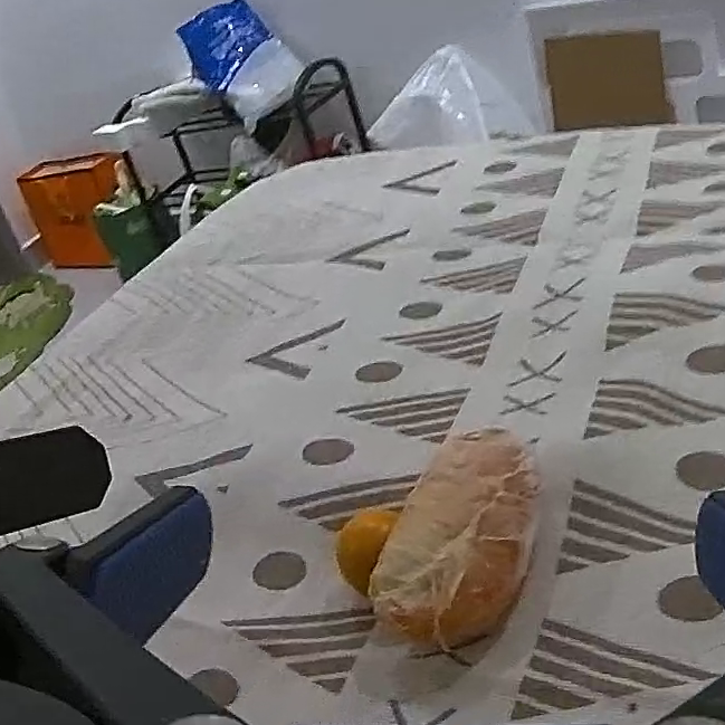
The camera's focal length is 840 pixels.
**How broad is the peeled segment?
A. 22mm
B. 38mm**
B.

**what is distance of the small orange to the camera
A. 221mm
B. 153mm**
A.

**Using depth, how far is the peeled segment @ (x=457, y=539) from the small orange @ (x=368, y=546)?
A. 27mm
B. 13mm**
A.

